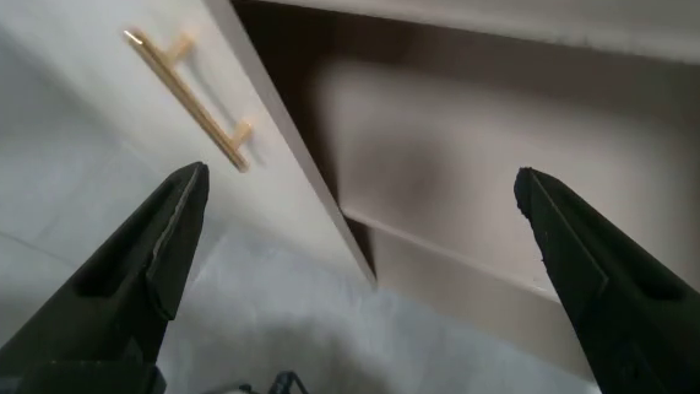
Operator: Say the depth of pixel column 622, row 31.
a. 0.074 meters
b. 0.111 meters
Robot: b.
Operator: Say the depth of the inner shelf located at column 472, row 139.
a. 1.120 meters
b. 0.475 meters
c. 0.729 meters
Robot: b.
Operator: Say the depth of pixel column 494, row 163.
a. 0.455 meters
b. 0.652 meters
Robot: a.
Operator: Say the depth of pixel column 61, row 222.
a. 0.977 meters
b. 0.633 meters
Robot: b.
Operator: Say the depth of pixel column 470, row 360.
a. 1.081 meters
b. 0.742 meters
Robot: b.
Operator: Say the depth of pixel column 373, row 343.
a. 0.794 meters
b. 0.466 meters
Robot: a.
